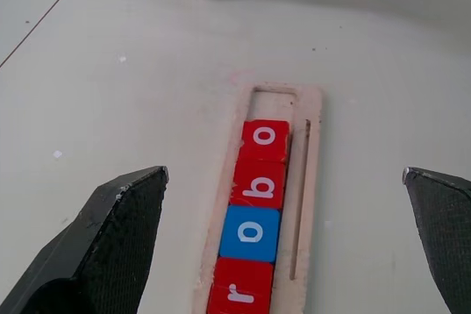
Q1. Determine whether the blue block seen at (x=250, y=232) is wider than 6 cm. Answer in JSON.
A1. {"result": false}

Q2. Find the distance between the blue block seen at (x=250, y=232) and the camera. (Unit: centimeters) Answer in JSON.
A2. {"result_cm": 19.6}

